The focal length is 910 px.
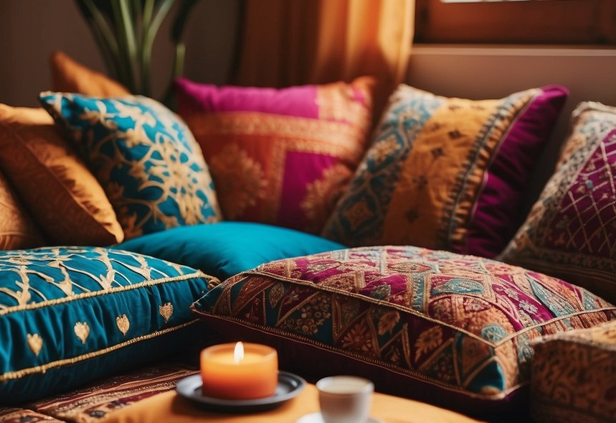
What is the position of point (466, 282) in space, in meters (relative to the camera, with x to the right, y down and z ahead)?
(0.23, 0.11, 1.34)

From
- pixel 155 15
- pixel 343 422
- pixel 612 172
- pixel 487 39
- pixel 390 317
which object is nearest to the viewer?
pixel 343 422

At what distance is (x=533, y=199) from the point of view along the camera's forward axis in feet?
6.69

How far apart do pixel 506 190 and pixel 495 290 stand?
59cm

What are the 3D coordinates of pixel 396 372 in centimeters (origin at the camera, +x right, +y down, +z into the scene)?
(12, 22, 126)

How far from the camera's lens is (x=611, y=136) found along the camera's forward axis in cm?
166

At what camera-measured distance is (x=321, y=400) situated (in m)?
0.97

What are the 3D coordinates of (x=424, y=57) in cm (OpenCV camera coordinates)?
(30, -40, 236)

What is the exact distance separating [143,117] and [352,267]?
75cm

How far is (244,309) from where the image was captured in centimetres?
144

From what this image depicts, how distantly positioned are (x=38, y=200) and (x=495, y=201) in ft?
2.99

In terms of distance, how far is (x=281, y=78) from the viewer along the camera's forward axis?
2.66 metres

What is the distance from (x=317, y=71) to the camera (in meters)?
2.50

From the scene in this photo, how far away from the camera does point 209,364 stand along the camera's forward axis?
1.09 meters

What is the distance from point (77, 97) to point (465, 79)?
0.94 meters

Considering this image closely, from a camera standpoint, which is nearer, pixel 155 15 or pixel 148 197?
pixel 148 197

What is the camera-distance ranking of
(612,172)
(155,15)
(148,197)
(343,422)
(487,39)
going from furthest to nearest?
(155,15), (487,39), (148,197), (612,172), (343,422)

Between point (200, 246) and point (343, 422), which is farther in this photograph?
point (200, 246)

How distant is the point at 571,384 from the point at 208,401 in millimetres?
470

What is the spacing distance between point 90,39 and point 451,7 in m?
1.27

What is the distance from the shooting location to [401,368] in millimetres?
1261

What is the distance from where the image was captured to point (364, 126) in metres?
2.22
